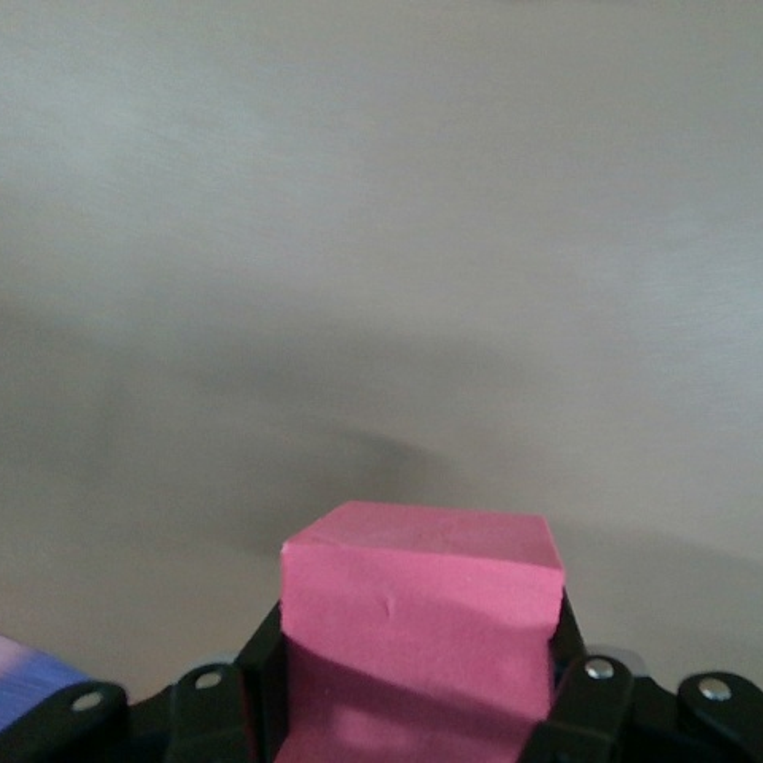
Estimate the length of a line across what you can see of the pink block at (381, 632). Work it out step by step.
Real size ≈ 5.6 cm
Opposite edges: (284, 631), (549, 636)
Apparent size = sqrt((549 - 284)^2 + (636 - 631)^2) = 265 px
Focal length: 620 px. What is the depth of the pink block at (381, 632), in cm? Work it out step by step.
Depth = focal length * real size / apparent size = 620 * 5.6 / 265 = 13.1 cm
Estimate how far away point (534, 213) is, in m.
0.265
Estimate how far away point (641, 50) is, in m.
0.254
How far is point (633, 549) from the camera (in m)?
0.273
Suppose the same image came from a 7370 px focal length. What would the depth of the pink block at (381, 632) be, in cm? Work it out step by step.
Depth = focal length * real size / apparent size = 7370 * 5.6 / 265 = 155.7 cm
